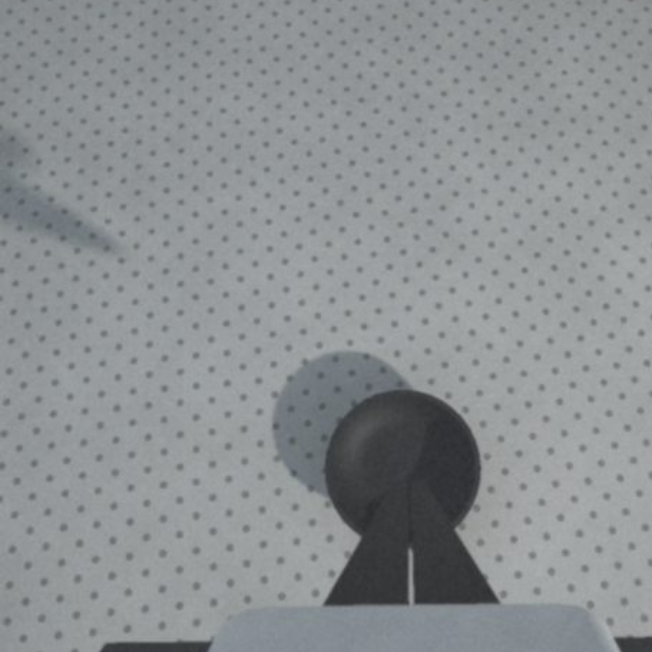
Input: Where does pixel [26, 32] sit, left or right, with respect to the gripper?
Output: Left!
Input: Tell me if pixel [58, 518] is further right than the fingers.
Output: no
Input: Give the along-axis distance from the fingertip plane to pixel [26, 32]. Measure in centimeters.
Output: Approx. 22.6 cm.
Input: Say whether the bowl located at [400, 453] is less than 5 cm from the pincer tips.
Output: no
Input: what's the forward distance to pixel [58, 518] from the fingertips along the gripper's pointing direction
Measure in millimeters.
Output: 79 mm from the fingertips.
